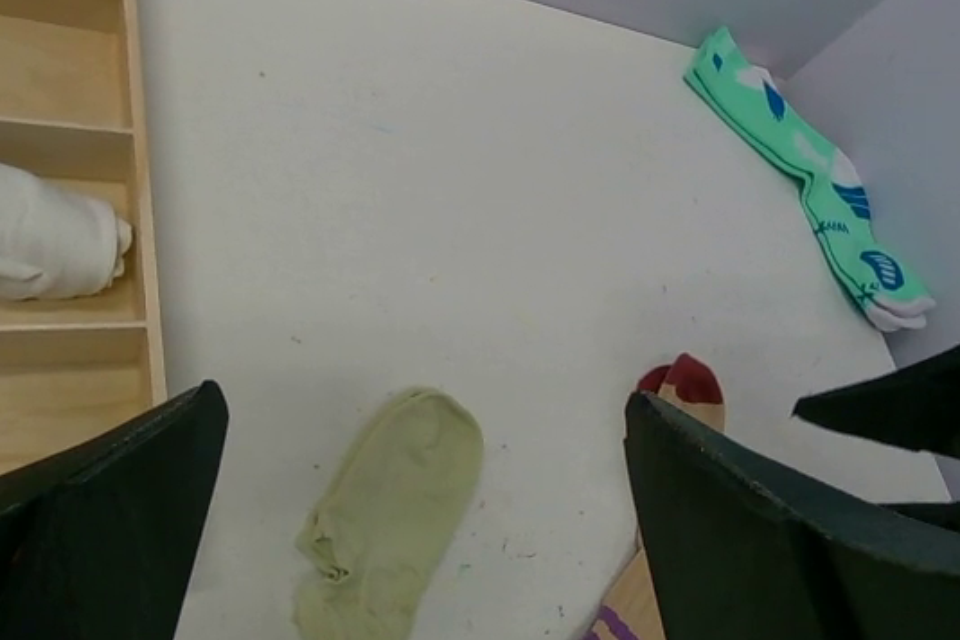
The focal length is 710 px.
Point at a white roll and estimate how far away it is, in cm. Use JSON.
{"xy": [24, 236], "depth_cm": 32.0}
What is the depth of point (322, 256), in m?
0.442
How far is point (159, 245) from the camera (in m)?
0.396
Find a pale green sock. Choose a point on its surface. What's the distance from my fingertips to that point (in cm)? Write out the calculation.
Where the fingertips would meet: pixel (422, 404), depth ≈ 14.9 cm
Pale green sock: pixel (737, 90), depth ≈ 73.6 cm
Ahead = object depth - fingertip depth = 73.6 - 14.9 = 58.7 cm
Right of the fingertips ≈ 30.9 cm
Down from the fingertips ≈ -26.0 cm
Distance = √(ahead² + right² + down²) = √(58.7² + 30.9² + (-26.0)²) = 71.2 cm
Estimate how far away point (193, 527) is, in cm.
13.2
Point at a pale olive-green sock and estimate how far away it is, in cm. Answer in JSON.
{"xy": [378, 531], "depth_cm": 37.9}
